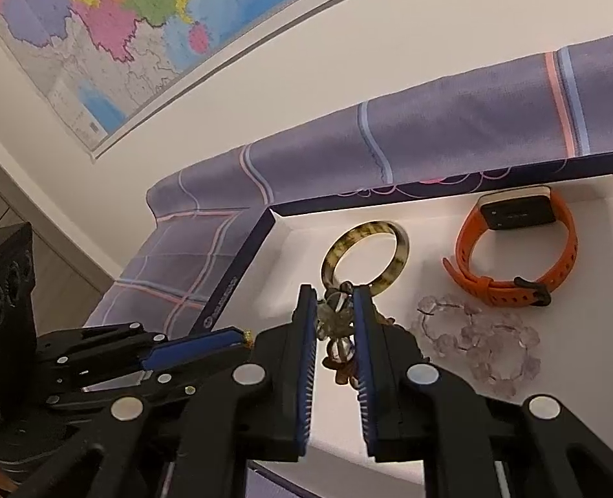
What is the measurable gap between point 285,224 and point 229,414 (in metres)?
0.283

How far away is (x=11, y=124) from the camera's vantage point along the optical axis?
0.909 m

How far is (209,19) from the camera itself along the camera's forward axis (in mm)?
326

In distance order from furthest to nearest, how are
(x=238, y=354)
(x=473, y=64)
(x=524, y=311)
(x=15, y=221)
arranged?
(x=15, y=221) > (x=473, y=64) > (x=238, y=354) > (x=524, y=311)

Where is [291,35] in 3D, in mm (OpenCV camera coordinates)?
(-15, -183, 308)

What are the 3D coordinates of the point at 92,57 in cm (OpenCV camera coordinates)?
(-31.3, -26.0, 45.9)

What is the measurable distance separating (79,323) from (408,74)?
5.020 ft

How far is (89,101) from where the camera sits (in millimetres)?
566

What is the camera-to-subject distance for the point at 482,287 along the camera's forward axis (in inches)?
6.94

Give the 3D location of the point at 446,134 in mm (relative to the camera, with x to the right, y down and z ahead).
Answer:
(109, -88, 286)

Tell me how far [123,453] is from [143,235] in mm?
1011

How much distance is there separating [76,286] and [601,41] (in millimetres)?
1646

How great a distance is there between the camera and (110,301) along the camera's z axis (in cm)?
51.2

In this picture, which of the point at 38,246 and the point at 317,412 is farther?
the point at 38,246

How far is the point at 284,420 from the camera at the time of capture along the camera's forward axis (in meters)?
0.071

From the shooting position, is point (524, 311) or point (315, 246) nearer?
point (524, 311)

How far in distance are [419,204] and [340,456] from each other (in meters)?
0.160

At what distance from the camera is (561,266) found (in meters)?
0.156

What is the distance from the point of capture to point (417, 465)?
15.8 cm

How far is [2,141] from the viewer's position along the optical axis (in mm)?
1102

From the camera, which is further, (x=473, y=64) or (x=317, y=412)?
(x=473, y=64)

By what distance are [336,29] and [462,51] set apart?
0.103 m

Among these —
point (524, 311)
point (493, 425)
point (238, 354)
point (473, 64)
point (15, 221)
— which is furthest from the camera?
point (15, 221)
